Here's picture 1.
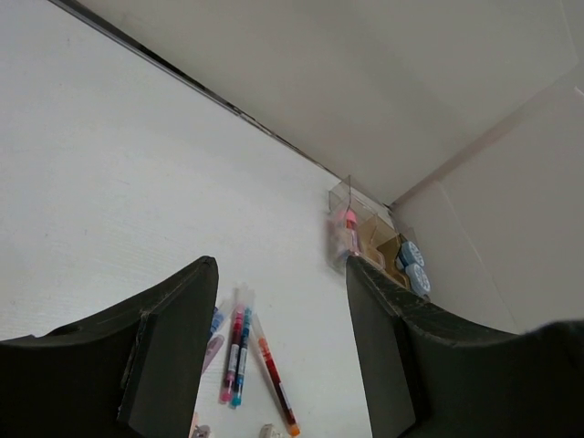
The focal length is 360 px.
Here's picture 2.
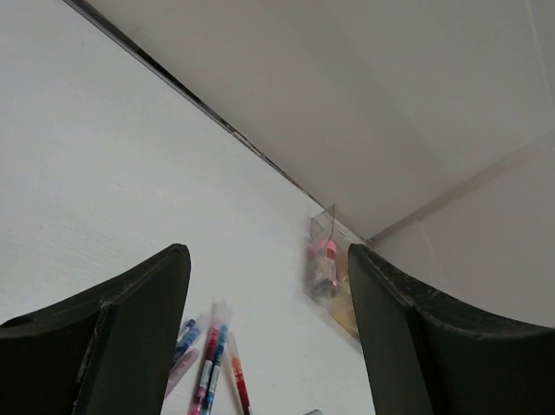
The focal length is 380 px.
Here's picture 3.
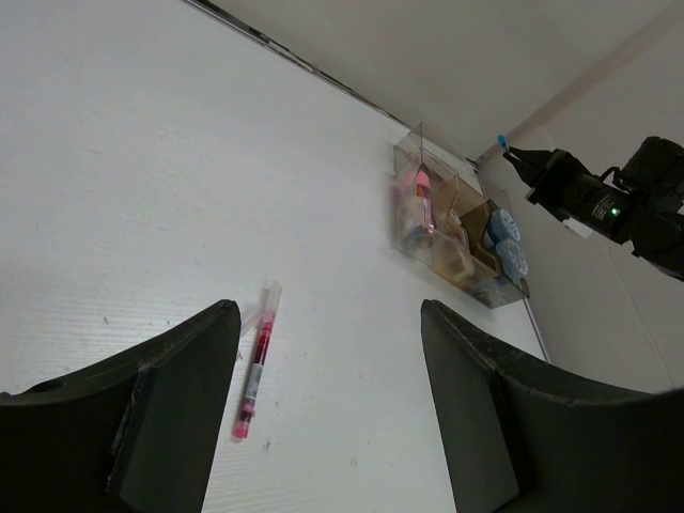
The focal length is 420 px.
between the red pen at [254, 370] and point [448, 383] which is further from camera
The red pen at [254, 370]
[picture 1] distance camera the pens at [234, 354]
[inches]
15.2 inches
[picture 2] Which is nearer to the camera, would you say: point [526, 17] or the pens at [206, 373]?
The pens at [206, 373]
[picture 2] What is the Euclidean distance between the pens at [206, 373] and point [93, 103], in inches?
14.2 inches
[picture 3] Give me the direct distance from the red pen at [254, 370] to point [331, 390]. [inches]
3.3 inches
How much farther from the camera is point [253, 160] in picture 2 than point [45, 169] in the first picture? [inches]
16.0 inches
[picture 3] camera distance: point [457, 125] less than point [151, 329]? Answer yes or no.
No
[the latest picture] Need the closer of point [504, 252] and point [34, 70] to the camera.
Point [34, 70]
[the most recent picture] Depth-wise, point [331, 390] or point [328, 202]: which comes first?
Point [331, 390]
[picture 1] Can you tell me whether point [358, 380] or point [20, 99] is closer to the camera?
Point [20, 99]
